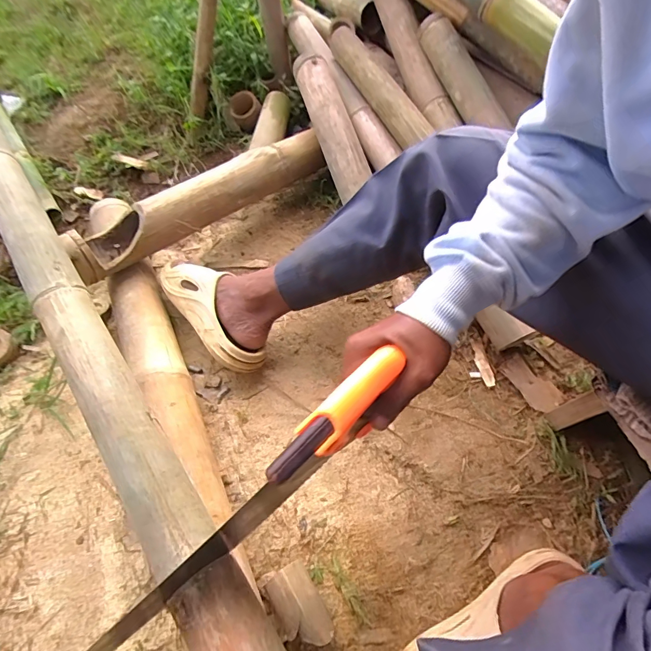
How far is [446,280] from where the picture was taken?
354 millimetres

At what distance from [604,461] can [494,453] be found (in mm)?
148

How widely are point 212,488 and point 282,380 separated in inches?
8.18

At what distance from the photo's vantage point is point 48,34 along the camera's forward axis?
1.209 meters

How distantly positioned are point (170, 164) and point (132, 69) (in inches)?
13.15

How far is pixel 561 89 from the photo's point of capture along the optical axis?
0.291 m

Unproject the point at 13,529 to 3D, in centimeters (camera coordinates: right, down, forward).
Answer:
(-41.9, 27.4, 53.9)

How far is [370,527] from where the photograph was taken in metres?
0.527

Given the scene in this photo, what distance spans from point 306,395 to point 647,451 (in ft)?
1.396

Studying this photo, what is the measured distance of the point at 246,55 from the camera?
103.3 cm

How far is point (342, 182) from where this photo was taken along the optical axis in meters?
0.769

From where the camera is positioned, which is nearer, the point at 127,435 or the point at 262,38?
the point at 127,435

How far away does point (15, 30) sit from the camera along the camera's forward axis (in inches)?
49.23

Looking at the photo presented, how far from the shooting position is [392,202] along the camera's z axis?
20.68 inches

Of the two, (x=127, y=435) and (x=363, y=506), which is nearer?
(x=127, y=435)

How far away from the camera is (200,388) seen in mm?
637

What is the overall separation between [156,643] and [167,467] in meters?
0.231

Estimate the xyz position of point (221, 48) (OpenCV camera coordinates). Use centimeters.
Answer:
(-25.6, -68.5, 99.2)

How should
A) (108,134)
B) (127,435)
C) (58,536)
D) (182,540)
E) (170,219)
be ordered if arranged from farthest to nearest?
(108,134) > (170,219) > (58,536) > (127,435) > (182,540)

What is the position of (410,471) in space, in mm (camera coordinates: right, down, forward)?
(120, 205, 564)

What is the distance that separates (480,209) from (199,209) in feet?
1.697

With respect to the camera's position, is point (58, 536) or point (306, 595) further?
point (58, 536)

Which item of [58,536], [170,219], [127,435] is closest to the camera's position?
[127,435]
